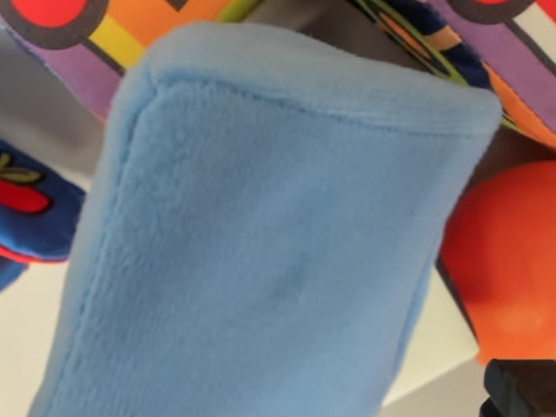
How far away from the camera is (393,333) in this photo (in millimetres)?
133

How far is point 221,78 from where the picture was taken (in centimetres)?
7.4

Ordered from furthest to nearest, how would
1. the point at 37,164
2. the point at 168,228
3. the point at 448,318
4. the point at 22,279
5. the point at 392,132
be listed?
1. the point at 22,279
2. the point at 37,164
3. the point at 448,318
4. the point at 392,132
5. the point at 168,228

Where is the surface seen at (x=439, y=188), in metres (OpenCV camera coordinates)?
(0.031, -0.004, 0.124)

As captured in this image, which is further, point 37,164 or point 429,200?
point 37,164

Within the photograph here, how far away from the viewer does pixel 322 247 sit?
0.10m

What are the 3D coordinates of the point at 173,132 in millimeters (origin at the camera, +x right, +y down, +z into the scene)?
(-12, -9, 71)

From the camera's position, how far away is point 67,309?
0.07m

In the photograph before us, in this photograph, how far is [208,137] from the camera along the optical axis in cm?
7.4

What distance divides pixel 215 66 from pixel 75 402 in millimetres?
45

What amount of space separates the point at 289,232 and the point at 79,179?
155 millimetres

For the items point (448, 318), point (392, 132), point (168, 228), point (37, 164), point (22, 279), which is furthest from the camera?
point (22, 279)

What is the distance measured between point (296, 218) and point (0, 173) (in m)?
0.13

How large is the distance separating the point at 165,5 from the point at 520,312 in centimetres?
12.5

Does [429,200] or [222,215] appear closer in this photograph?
[222,215]

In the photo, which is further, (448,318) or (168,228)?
(448,318)

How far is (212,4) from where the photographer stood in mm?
133

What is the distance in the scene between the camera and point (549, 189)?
18.7cm

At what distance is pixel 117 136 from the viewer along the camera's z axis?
69 millimetres

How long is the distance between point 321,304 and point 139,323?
38 mm

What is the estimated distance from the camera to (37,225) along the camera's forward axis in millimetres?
169

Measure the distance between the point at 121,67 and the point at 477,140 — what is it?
0.253 ft

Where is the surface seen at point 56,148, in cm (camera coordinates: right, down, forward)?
(-8.1, -2.2, 22.3)
